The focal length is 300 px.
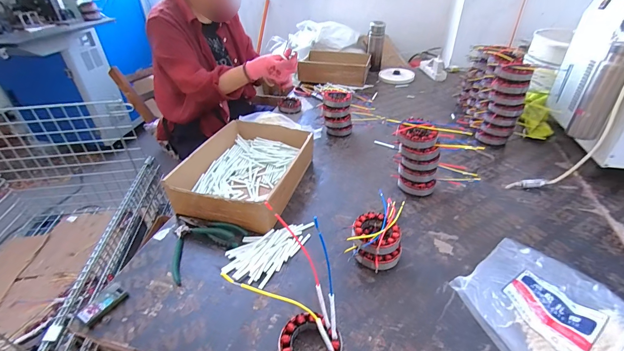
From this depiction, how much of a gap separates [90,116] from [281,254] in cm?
105.6

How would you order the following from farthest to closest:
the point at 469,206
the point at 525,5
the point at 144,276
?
the point at 525,5 > the point at 469,206 > the point at 144,276

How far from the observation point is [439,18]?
1.844 m

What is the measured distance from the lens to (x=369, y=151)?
0.890 metres

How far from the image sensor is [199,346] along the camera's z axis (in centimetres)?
44.5

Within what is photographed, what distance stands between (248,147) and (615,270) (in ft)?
2.695

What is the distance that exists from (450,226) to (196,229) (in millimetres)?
533

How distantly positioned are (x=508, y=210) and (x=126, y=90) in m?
1.366

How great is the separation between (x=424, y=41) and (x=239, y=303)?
1.979 metres

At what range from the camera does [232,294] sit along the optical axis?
20.24 inches

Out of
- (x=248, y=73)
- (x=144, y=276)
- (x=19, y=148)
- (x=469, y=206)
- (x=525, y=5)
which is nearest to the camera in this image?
(x=144, y=276)

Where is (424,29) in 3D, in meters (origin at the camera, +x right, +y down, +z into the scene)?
(0.712, -0.923, 1.894)

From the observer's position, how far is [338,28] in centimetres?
156.0

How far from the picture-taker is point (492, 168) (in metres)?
0.800

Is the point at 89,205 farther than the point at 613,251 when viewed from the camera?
Yes

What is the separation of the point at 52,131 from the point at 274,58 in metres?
0.944

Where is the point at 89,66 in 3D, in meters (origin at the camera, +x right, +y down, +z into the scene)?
(-1.257, -0.614, 1.692)

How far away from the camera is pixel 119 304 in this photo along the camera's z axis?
1.645 ft

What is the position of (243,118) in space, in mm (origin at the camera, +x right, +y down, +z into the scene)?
(-199, -164, 866)

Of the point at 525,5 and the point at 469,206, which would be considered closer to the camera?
the point at 469,206

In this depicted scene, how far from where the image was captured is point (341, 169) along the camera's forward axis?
821 mm

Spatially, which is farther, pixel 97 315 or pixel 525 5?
pixel 525 5

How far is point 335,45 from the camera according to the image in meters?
1.552
